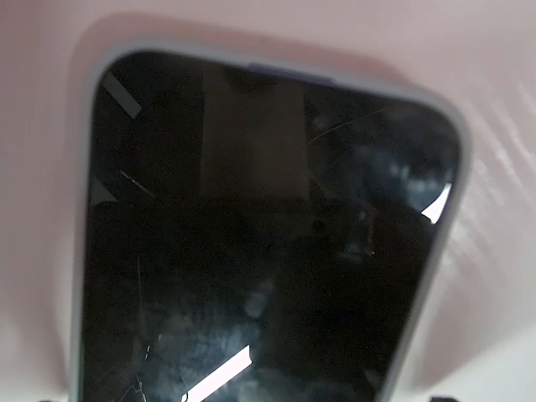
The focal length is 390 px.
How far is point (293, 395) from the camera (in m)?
0.09
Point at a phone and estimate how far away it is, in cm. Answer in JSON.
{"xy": [274, 179], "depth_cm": 7.8}
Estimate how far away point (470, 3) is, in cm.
7.4
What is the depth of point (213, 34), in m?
0.08
